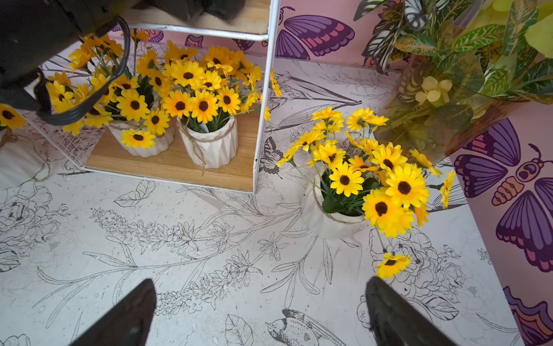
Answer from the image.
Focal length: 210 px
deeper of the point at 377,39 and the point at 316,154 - the point at 377,39
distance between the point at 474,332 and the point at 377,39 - 40cm
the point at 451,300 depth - 32cm
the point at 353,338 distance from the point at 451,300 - 16cm
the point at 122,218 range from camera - 32cm
